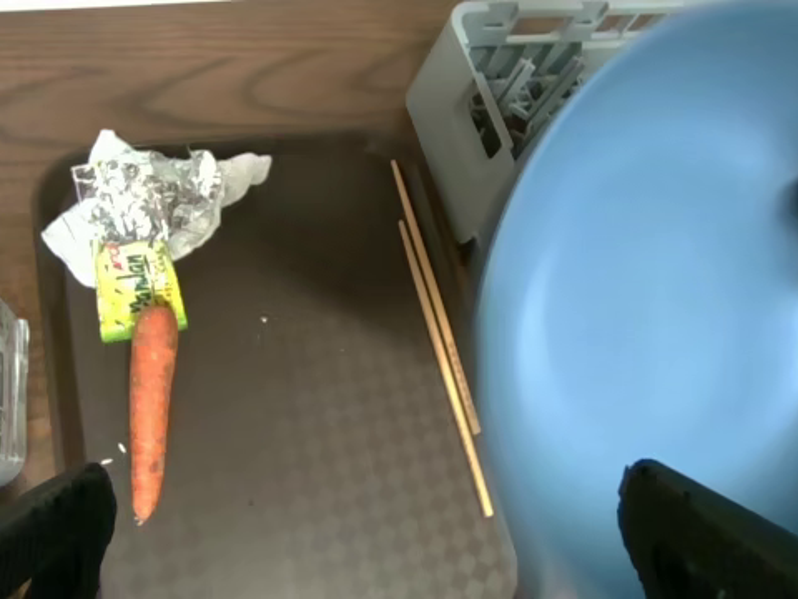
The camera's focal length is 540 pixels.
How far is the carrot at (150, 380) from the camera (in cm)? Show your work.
Physical size ≈ 13.3 cm
Edge pixels: (136, 516), (159, 306)
Size in the image = √((159 - 136)² + (516 - 306)²) = 211 px
Depth = focal length × physical size / size in the image = 540 × 13.3 / 211 = 34.0 cm
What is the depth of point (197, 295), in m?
0.395
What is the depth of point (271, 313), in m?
0.405
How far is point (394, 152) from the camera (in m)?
0.477
